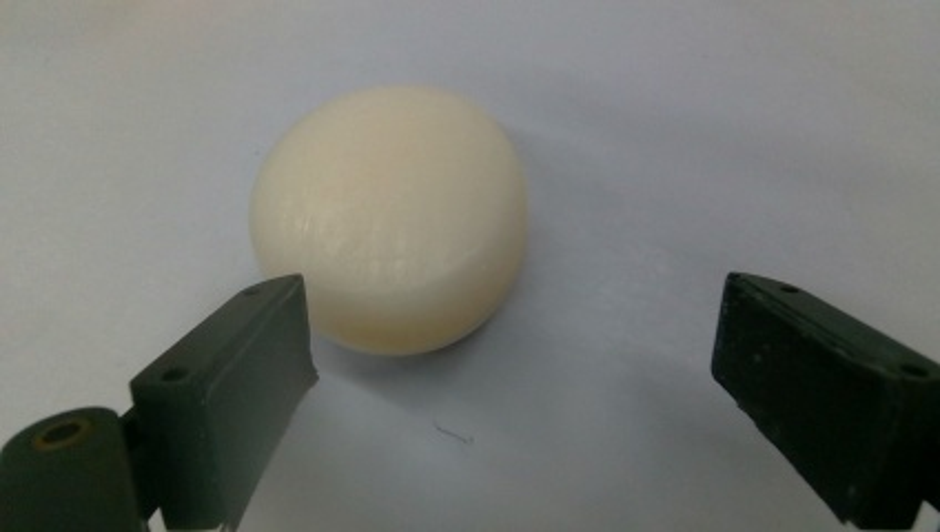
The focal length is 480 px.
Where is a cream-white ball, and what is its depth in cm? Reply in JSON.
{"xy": [389, 193], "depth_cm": 10.8}
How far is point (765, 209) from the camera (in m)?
0.139
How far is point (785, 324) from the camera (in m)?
0.075
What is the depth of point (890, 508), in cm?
6.2
